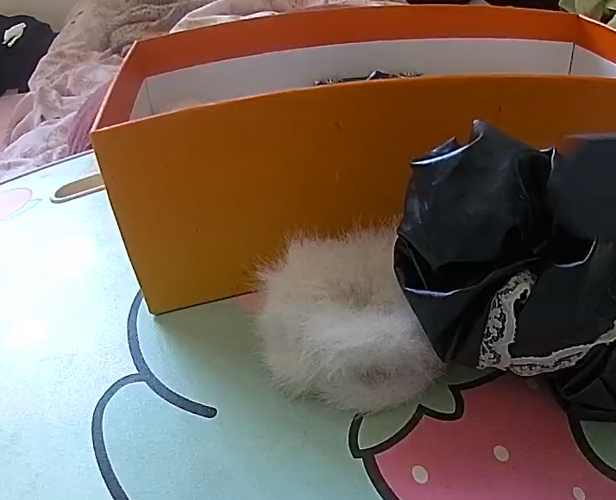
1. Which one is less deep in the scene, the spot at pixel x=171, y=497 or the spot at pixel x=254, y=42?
The spot at pixel x=171, y=497 is nearer the lens.
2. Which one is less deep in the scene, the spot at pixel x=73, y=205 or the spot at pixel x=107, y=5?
The spot at pixel x=73, y=205 is nearer the lens.
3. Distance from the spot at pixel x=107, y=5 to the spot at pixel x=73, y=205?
About 1061 millimeters apart.
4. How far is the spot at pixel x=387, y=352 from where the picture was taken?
About 118 millimeters.
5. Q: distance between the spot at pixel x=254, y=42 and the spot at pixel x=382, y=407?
Close to 184 millimeters.
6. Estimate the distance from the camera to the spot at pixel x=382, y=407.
130 millimeters, roughly.
